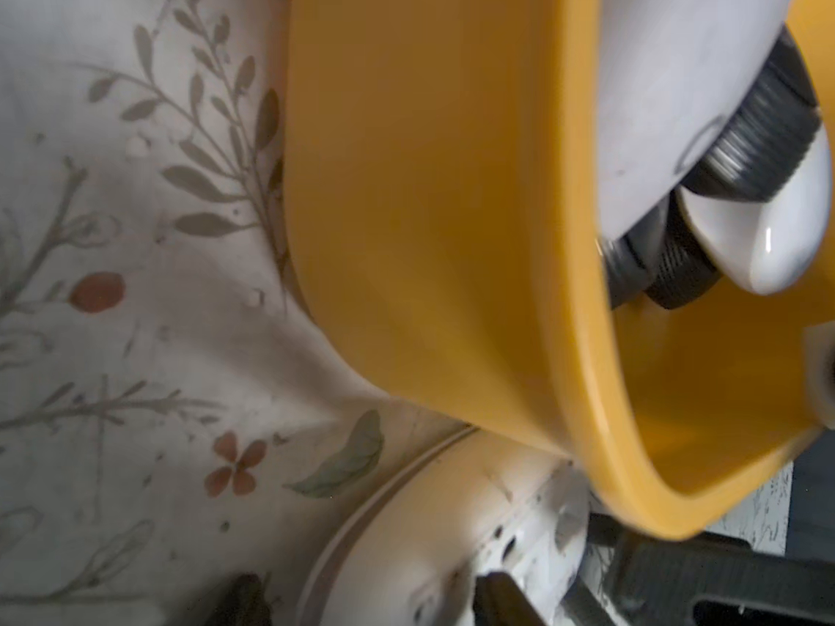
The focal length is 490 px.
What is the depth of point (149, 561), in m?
0.084
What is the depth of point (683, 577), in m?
0.103
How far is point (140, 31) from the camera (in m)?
0.079
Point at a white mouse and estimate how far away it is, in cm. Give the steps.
Position in the image: (773, 245)
Endpoints: (706, 251), (831, 195)
Span in the image = √((831 - 706)² + (251 - 195)²) = 137 px
True span ≈ 4.6 cm
Distance from the camera = focal length · true span / span in the image = 490 · 4.6 / 137 = 16.5 cm
